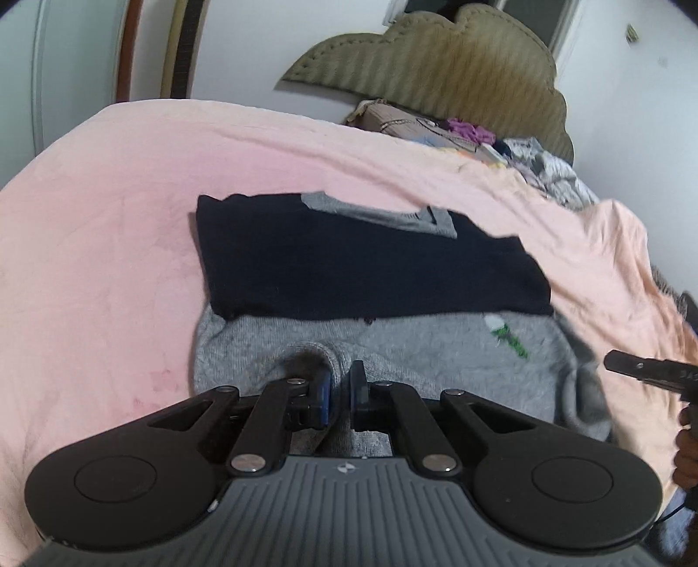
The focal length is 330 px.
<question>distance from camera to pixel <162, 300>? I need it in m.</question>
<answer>Around 0.216 metres.</answer>
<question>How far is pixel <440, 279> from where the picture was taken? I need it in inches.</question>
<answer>Around 13.0 inches.</answer>
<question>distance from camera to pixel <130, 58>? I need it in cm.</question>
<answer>Around 88.8 centimetres.</answer>
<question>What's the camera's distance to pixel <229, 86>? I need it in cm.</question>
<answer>Around 118.2 centimetres.</answer>
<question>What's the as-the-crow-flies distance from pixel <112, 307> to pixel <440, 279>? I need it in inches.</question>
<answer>Around 12.0 inches.</answer>
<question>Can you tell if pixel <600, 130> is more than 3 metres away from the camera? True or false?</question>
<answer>False.</answer>
